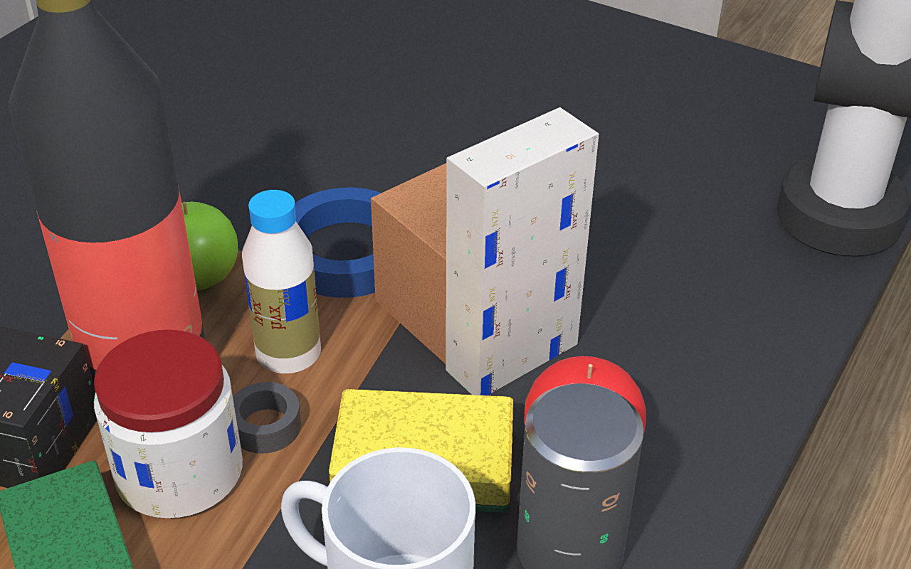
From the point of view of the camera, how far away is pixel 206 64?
1200mm

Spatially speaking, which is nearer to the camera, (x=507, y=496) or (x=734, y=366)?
(x=507, y=496)

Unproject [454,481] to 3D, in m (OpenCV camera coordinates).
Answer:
(-0.001, 0.111, 0.701)

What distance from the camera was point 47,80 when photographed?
0.70 metres

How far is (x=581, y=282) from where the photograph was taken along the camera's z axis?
872mm

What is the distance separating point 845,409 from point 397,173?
107.7 cm

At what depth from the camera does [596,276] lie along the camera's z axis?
97.3cm

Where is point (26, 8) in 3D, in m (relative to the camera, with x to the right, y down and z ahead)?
(-0.645, -0.415, 1.876)

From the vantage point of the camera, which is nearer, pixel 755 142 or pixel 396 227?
pixel 396 227

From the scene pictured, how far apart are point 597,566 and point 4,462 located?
0.38 m

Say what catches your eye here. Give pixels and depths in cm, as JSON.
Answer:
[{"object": "sponge", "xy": [434, 430], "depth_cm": 81.0}, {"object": "can", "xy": [578, 478], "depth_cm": 67.9}]

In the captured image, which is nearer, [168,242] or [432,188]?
[168,242]

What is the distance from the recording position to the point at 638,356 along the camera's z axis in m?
0.91

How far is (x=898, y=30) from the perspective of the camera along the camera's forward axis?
0.86 metres

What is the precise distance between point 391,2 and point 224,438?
2.141ft

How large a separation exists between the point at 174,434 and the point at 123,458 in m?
0.04

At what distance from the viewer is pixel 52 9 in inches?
26.90

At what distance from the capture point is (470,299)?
2.694 ft
